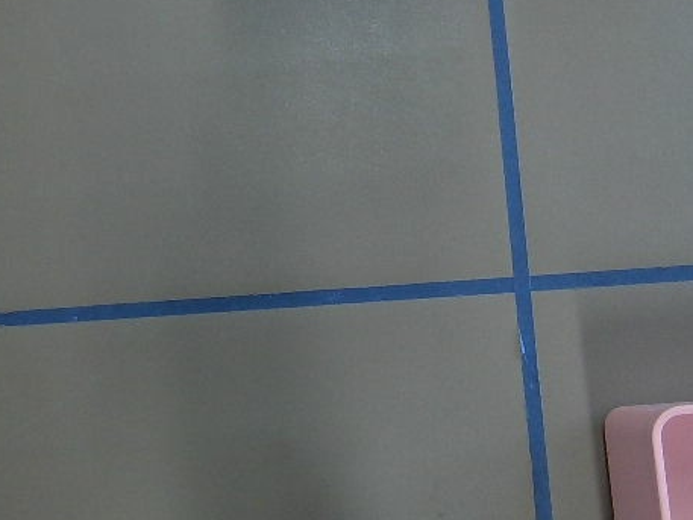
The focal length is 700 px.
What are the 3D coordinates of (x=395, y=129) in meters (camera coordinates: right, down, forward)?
(0.032, -0.087, 0.466)

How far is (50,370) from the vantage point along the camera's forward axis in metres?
0.455

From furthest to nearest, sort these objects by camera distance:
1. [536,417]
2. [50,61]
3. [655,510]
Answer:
[50,61] > [536,417] > [655,510]

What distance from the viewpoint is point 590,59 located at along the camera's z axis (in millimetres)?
467

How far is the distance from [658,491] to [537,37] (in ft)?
0.965

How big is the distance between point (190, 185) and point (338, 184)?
9.9cm

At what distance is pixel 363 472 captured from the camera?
44.0 centimetres

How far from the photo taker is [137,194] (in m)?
0.467

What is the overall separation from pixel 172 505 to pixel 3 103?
0.292 metres

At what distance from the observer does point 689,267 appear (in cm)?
44.8

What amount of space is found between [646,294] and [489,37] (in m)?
0.199

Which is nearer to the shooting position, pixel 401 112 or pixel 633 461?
pixel 633 461

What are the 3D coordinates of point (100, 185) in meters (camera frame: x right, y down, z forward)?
(-0.164, -0.050, 0.469)

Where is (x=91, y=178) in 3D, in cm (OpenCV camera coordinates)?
(-17.1, -5.5, 47.0)

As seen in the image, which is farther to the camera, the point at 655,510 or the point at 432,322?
the point at 432,322

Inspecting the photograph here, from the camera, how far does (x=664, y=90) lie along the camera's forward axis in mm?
463

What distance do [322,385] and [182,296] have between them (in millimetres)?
108

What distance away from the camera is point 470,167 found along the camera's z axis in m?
0.461

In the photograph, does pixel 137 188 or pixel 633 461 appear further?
pixel 137 188

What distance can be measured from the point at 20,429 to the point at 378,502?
0.233m

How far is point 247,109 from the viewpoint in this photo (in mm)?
472

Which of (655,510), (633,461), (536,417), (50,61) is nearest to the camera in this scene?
(655,510)

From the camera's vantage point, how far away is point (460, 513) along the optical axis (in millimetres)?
435
